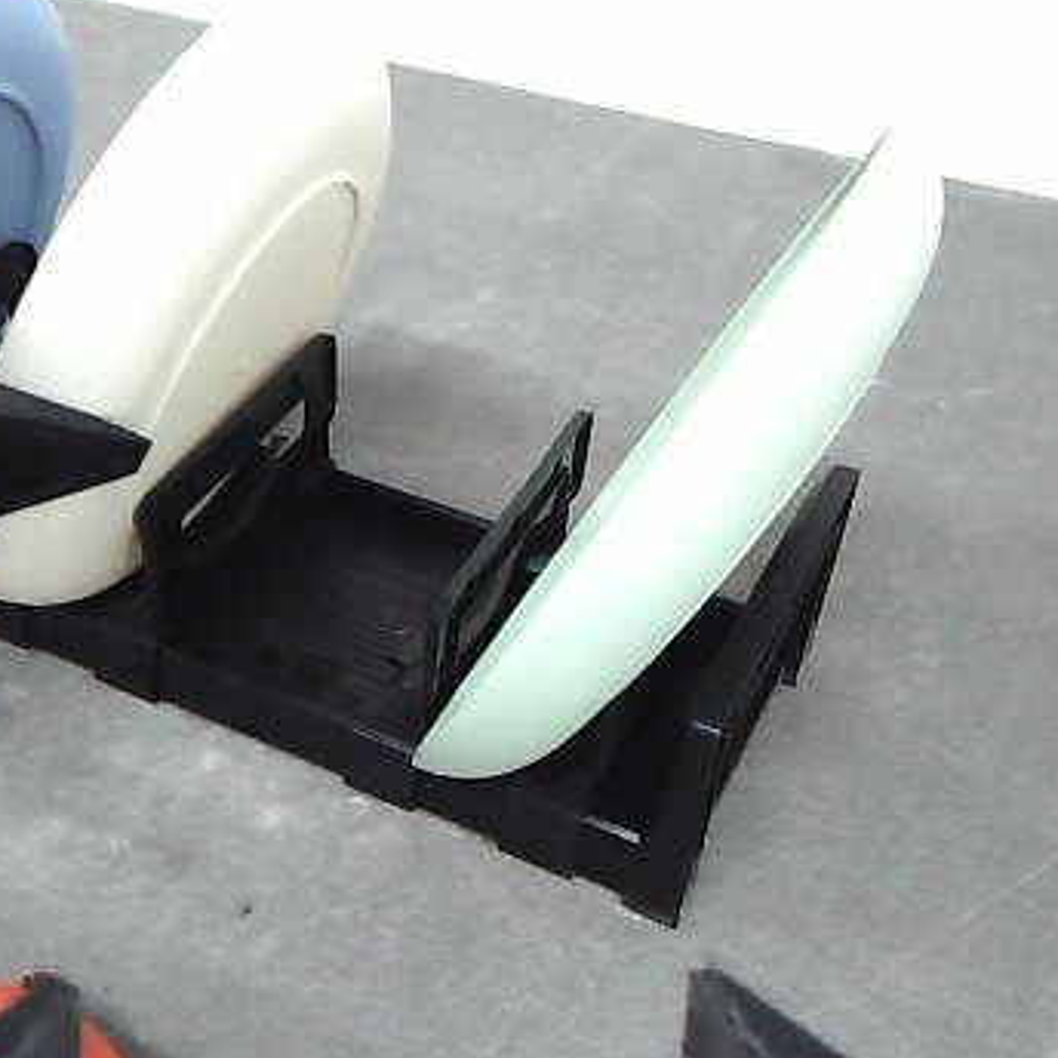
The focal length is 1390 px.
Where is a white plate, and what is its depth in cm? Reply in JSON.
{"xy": [727, 453], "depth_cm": 27.2}
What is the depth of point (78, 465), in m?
0.352
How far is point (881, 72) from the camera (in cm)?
66.2
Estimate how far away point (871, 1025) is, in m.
0.360
